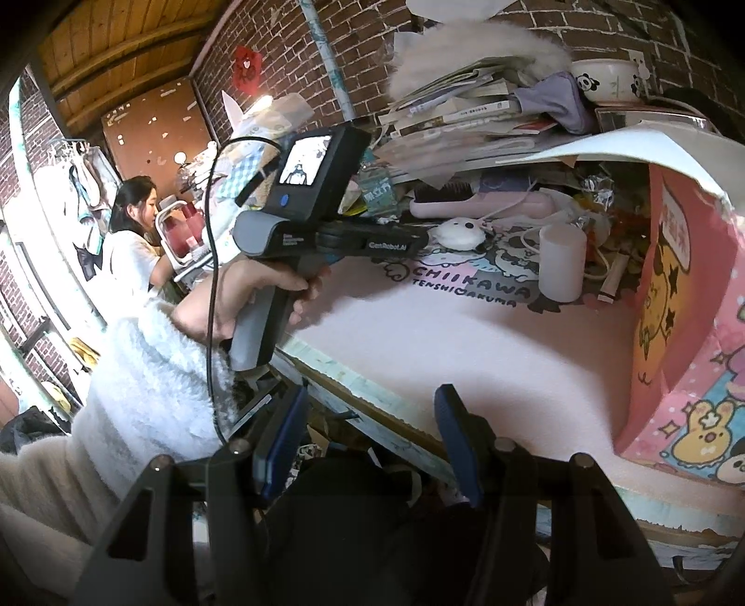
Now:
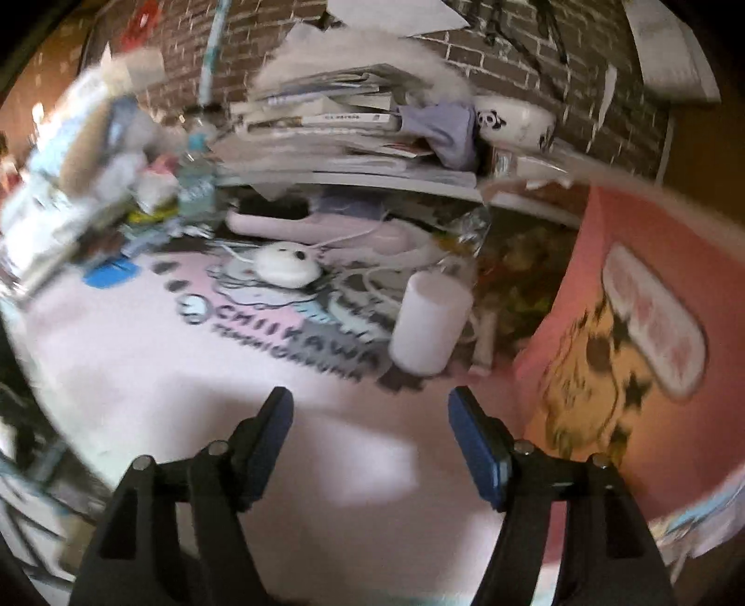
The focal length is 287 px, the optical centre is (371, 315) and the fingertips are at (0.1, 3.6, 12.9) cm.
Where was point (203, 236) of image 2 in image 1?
[391, 223]
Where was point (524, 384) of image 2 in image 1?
[638, 308]
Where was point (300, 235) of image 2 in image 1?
[469, 211]
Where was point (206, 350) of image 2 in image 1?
[409, 295]
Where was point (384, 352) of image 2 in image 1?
[535, 287]
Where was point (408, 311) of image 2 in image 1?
[544, 256]
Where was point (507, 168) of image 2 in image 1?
[613, 123]
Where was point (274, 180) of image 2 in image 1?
[437, 172]
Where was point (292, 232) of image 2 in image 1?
[462, 211]
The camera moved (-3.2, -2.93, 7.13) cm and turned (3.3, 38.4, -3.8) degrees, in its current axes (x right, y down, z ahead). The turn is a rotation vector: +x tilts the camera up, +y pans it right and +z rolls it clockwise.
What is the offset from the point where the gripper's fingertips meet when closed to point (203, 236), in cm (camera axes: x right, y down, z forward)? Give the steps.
Match in image 1: (391, 223)
Lens distortion: too large to triangulate
Depth ≈ 26.8 cm
Right of the camera ≈ -18.6 cm
Down from the camera ≈ -8.8 cm
Offset = (right, down, depth) - fingertips = (-18.6, -8.8, 26.8) - (0.1, 3.6, 12.9) = (-18.7, -12.4, 13.9) cm
Is that point where the fingertips would close? no
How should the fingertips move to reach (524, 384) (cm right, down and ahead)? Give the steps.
Match in image 1: (638, 308)
Lens distortion: too large to triangulate
Depth ≈ 16.3 cm
Right of the camera ≈ 9.9 cm
Down from the camera ≈ 4.5 cm
Offset = (right, down, depth) - fingertips = (9.9, 4.5, 16.3) - (0.1, 3.6, 12.9) = (9.8, 0.9, 3.4) cm
Is that point where the fingertips would close? no
